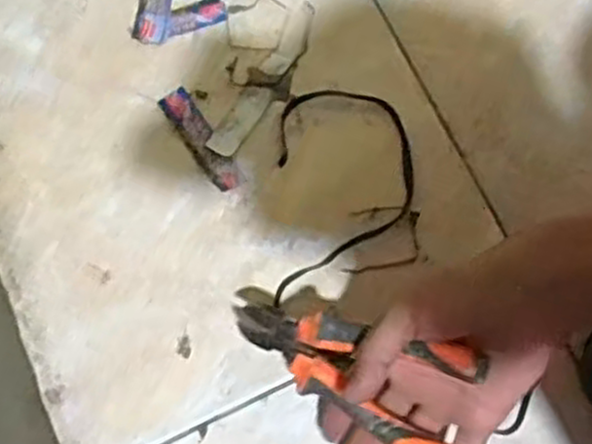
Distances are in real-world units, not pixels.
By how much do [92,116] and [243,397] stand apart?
9.51 inches

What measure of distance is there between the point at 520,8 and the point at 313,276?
271mm

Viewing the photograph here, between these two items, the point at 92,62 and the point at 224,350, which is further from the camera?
the point at 92,62

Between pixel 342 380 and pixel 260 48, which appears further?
pixel 260 48

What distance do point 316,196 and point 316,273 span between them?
2.24 inches

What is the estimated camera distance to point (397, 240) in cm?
55.8

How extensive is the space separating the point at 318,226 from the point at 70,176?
0.192 meters

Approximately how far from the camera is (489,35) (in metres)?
0.596

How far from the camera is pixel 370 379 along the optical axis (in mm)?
424

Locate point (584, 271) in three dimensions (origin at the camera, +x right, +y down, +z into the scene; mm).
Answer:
(155, 26, 405)

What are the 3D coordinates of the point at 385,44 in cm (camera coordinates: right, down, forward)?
(7.2, -14.2, 60.3)

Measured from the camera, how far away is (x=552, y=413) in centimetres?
52.2

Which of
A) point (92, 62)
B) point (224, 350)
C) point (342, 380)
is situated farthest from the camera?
point (92, 62)

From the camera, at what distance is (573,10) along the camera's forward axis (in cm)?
59.2

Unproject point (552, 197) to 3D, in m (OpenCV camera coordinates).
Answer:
(0.191, -0.019, 0.561)

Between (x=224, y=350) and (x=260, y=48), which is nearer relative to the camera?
(x=224, y=350)

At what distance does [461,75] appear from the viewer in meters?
0.591

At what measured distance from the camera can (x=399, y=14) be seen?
1.989ft

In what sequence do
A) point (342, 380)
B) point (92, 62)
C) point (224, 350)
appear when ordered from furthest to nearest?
1. point (92, 62)
2. point (224, 350)
3. point (342, 380)

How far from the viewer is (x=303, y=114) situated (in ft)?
1.924

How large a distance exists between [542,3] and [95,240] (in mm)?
393

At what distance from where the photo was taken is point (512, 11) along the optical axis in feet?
1.962

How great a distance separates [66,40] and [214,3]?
120 millimetres
